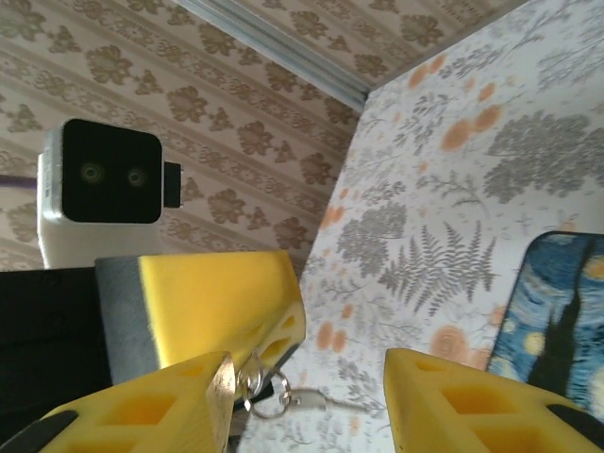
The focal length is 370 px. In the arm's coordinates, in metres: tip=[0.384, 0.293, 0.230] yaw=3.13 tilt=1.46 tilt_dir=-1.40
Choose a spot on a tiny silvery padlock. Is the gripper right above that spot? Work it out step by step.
Tiny silvery padlock: pixel (247, 378)
Going straight down, the gripper lands: right of the picture
Error right in the picture ≈ -0.028 m
Error up in the picture ≈ 0.009 m
Picture right, in the arm's axes = (cos(yaw), sin(yaw)) = (cos(3.13), sin(3.13)) = (-1.000, 0.012)
Picture up, in the arm's axes = (-sin(yaw), cos(yaw)) = (-0.012, -1.000)
Move = error right * picture right + error up * picture up = -0.028 * (-1.000, 0.012) + 0.009 * (-0.012, -1.000) = (0.028, -0.009) m
Target = tip + move = (0.384, 0.293) + (0.028, -0.009) = (0.412, 0.284) m
Length of the move = sqrt(0.028^2 + (-0.009)^2) = 0.029 m
Lined up (within 0.02 m)? 0.029 >= 0.02, so no
